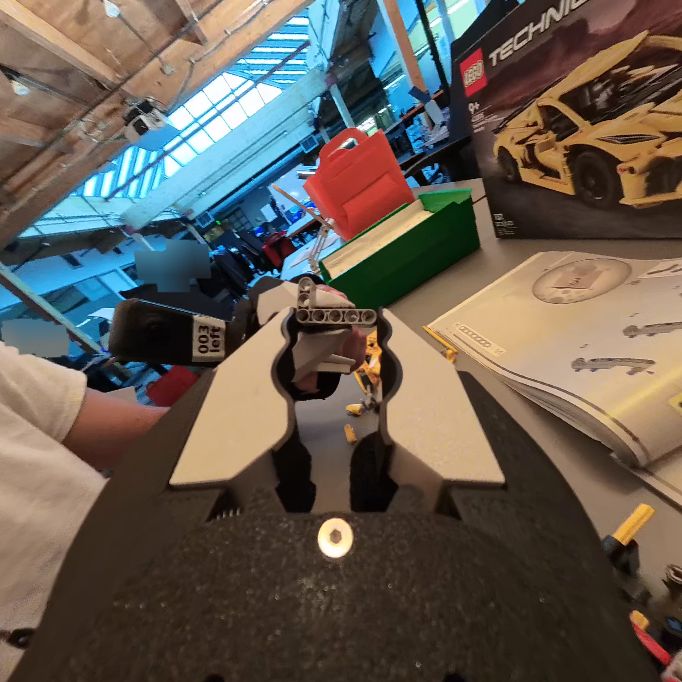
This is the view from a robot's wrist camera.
quick q: the spot at 80,610 farther from cam than the spot at 570,92? Reply YES or NO.
Answer:
NO.
At what distance from the camera does the spot at 122,95 appear? Round it.
Answer:
Around 149 in.
Camera-to-spot at 595,207 range? Round it.
Answer:
Around 13 in.
So how far away from us is the spot at 347,354 in this picture? Round it.
Answer:
Around 10 in.
